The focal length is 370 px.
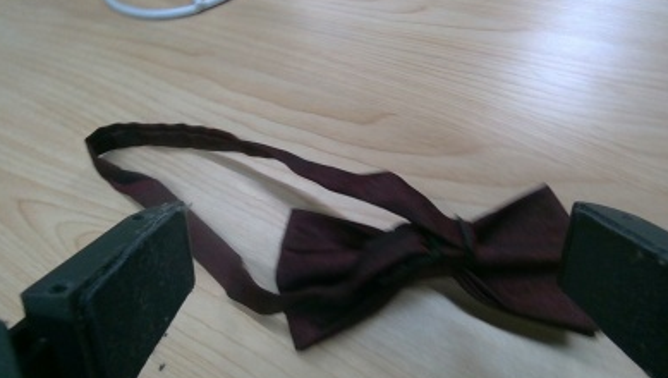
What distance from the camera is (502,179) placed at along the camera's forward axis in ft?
0.57

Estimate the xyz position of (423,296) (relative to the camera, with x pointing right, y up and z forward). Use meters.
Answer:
(0.036, -0.044, 0.150)

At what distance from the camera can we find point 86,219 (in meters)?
0.19

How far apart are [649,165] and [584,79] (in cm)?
5.8

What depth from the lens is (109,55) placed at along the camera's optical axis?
0.830ft

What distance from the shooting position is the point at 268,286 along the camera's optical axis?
6.30 inches

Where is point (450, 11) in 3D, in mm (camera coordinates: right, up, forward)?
(76, 115, 240)

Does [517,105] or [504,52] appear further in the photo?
[504,52]

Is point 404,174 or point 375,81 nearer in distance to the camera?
point 404,174

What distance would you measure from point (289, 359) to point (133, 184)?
12.0 centimetres

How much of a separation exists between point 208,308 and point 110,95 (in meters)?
0.16

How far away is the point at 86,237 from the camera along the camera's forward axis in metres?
0.18

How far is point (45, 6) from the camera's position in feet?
0.97

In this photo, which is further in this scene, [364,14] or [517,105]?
[364,14]

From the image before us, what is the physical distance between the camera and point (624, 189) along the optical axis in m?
0.16

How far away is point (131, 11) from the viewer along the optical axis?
272mm

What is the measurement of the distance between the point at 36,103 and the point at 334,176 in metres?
0.20

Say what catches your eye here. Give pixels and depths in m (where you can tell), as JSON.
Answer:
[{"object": "dark maroon bow tie", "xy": [394, 265]}, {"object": "tabletop", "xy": [498, 83], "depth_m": 0.204}]
